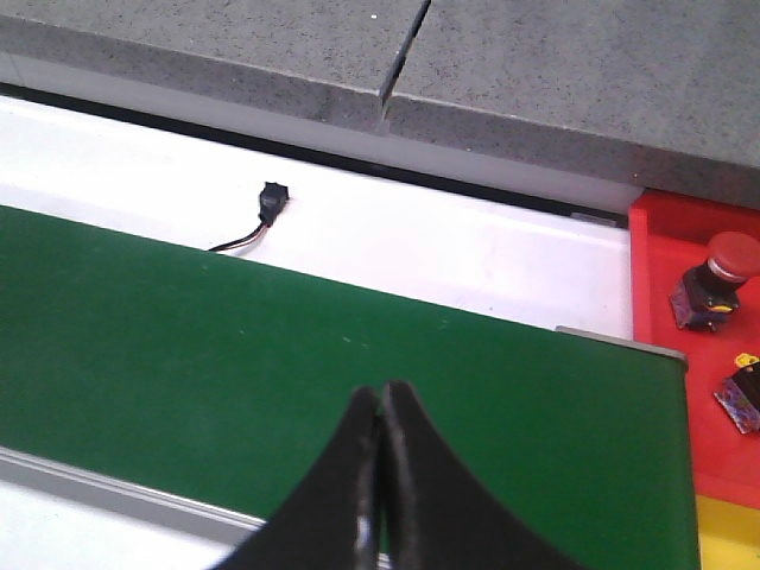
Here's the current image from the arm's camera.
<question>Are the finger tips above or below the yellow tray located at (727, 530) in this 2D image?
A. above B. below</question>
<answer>A.</answer>
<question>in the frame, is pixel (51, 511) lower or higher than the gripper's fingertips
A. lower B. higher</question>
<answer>A.</answer>
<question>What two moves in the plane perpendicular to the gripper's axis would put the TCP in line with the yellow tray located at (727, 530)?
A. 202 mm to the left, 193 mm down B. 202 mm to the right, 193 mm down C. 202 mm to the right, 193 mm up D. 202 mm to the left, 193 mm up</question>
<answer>B.</answer>
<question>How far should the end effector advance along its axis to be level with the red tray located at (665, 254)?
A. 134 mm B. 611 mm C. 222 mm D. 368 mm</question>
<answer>D.</answer>
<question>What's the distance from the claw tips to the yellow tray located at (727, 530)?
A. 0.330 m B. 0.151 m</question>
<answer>A.</answer>
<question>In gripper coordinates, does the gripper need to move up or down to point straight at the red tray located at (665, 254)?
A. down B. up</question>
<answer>A.</answer>
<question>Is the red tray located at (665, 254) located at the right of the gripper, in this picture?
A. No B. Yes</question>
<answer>B.</answer>
